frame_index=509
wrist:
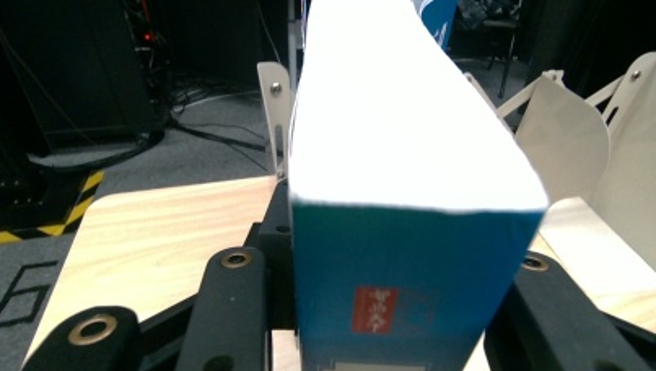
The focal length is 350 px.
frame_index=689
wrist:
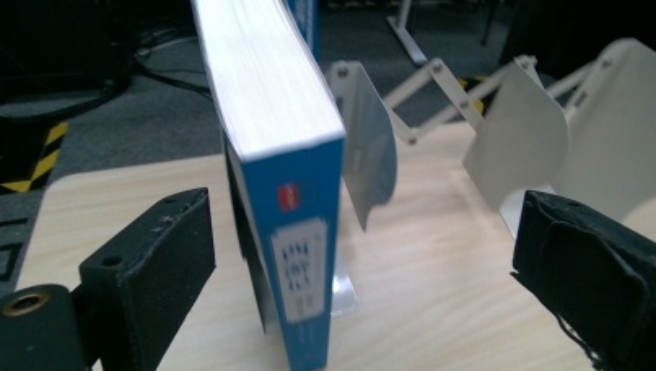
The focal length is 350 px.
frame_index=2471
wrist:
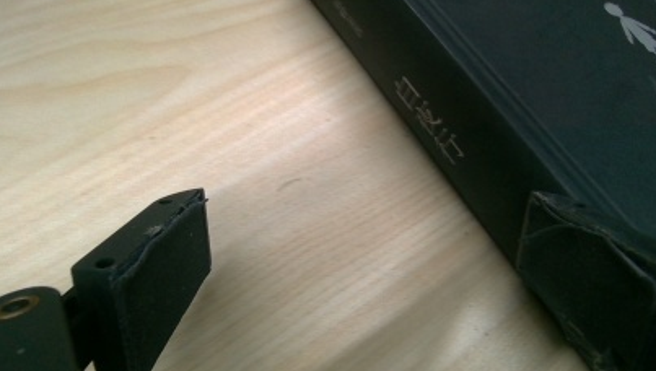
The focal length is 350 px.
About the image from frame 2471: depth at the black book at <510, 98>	0.3 ft
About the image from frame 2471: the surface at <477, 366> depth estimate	0.3 ft
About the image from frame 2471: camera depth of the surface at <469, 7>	0.3 ft
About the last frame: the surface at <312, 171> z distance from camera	0.4 ft
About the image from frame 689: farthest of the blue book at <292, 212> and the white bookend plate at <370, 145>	the white bookend plate
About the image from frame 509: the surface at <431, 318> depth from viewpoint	0.2 ft
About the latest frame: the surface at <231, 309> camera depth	0.3 ft
